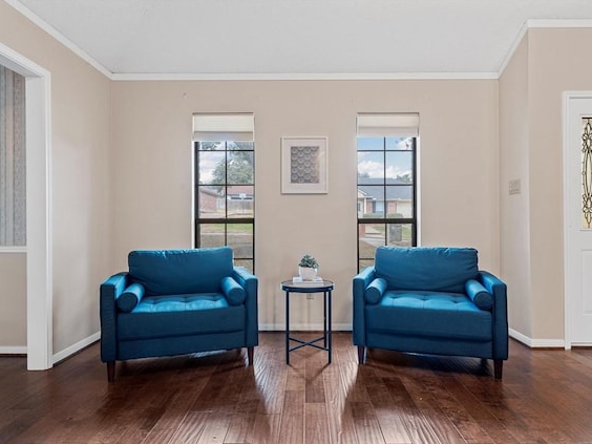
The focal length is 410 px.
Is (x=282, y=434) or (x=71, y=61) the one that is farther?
(x=71, y=61)

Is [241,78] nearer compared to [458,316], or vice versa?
[458,316]

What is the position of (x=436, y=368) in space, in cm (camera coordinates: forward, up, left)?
(308, -111, -106)

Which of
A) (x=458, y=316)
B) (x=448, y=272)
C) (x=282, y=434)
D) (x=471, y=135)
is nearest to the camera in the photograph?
(x=282, y=434)

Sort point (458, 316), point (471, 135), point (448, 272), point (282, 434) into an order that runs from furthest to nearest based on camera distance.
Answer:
point (471, 135) > point (448, 272) > point (458, 316) > point (282, 434)

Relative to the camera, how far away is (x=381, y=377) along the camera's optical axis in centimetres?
292

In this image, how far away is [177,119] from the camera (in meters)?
4.26

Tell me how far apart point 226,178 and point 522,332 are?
3.22 metres

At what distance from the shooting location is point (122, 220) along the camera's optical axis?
4265mm

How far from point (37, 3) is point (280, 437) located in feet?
11.0

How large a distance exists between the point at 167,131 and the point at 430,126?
2700mm

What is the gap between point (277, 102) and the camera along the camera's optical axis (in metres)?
4.24

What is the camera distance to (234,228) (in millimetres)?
4387

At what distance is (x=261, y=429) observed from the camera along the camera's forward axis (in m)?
2.19

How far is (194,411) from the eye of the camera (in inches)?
94.8

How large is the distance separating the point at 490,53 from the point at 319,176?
2.01 meters

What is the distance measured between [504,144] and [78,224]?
4.07 meters

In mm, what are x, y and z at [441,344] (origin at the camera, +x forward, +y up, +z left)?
(2968, -891, -1055)

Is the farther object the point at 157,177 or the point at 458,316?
the point at 157,177

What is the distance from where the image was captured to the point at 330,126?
4220mm

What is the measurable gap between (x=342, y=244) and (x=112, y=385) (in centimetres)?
237

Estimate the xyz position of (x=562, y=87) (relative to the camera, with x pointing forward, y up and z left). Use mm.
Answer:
(3569, 1180, -2337)

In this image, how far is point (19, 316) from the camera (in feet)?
11.5
